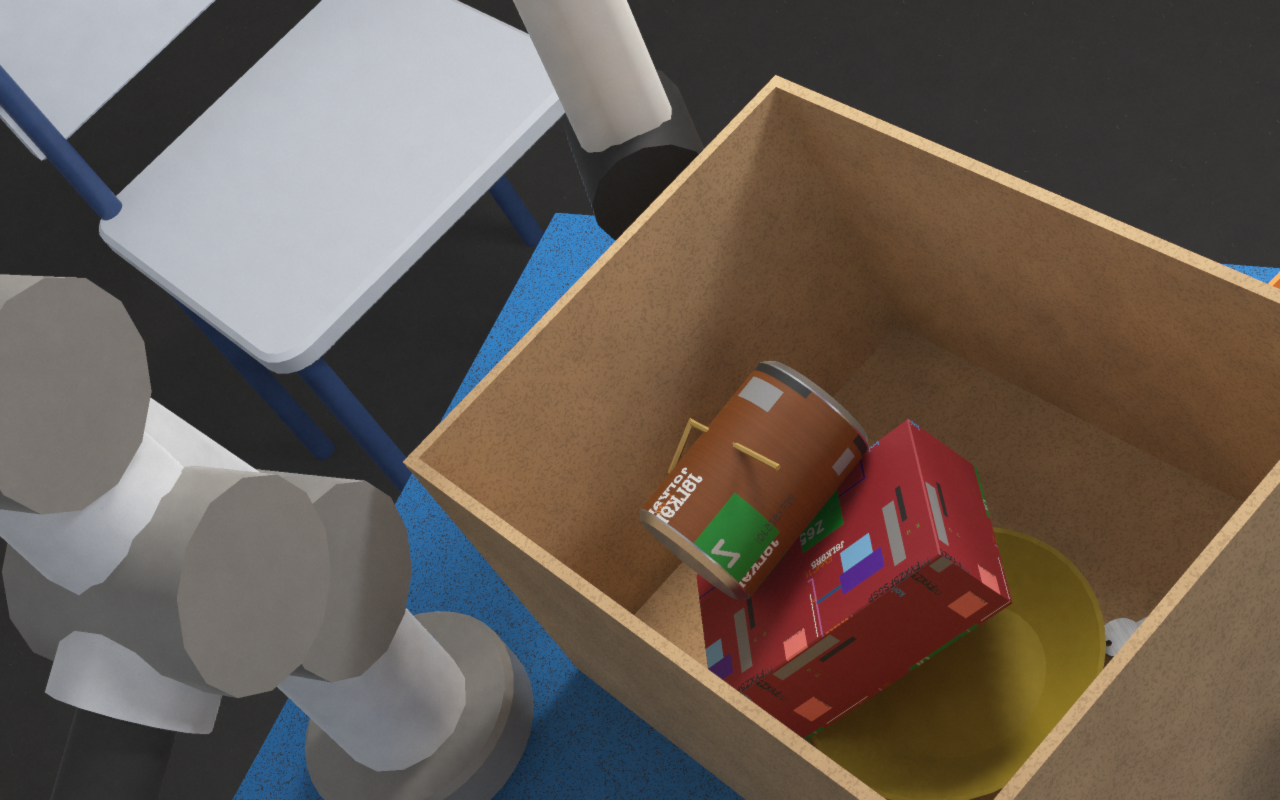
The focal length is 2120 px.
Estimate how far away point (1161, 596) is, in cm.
113.8
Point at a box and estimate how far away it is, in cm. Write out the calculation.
Pixel: (863, 587)
Opposite edges: (809, 523), (915, 667)
Span in the image = sqrt((915 - 809)^2 + (667 - 523)^2) = 179 px
Physical span ≈ 9.5 cm
Distance = focal length * physical span / span in the image = 2120 * 9.5 / 179 = 112.5 cm
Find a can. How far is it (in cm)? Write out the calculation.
Pixel: (747, 497)
Opposite edges: (686, 564), (824, 392)
Span in the image = sqrt((824 - 686)^2 + (564 - 392)^2) = 221 px
Physical span ≈ 11.5 cm
Distance = focal length * physical span / span in the image = 2120 * 11.5 / 221 = 110.3 cm
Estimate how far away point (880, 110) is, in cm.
259.1
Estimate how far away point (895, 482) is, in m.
1.10
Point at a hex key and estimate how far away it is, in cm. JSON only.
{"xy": [735, 446], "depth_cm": 109.6}
